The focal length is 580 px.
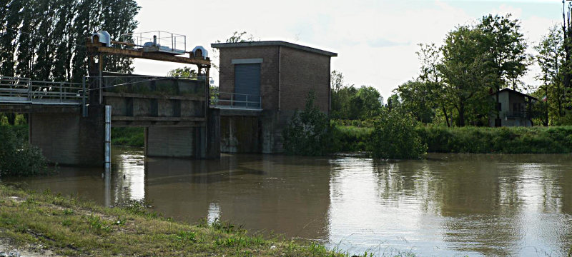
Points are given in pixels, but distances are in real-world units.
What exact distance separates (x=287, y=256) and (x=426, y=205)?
9.56 meters

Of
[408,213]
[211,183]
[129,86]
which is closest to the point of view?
[408,213]

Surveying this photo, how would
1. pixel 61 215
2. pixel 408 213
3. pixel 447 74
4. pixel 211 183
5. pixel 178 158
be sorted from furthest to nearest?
pixel 447 74, pixel 178 158, pixel 211 183, pixel 408 213, pixel 61 215

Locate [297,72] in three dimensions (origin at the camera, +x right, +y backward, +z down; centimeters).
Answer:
(85, -4216, -406)

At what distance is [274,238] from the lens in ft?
40.7

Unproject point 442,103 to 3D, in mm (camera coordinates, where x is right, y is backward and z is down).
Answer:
(15281, -56812, -2471)

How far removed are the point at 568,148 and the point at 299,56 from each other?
21.6 m

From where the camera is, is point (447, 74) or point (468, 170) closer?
point (468, 170)

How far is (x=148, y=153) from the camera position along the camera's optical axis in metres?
38.2

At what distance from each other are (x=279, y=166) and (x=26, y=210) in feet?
65.8

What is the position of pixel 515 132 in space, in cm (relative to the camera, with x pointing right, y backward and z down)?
(1754, -4466, 30)

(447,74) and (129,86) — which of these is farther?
(447,74)

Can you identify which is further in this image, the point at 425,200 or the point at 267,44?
the point at 267,44

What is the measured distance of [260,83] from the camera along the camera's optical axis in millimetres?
41094

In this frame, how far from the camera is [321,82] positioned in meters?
45.2

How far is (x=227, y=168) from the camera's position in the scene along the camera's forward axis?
30.6m

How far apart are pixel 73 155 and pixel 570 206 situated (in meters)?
22.2

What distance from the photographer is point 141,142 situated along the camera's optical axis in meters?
52.0

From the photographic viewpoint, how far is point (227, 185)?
2294 cm

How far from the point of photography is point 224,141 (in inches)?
1695

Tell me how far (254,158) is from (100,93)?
41.0ft

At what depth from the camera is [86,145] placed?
28359 mm

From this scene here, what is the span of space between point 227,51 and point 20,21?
20.3 meters
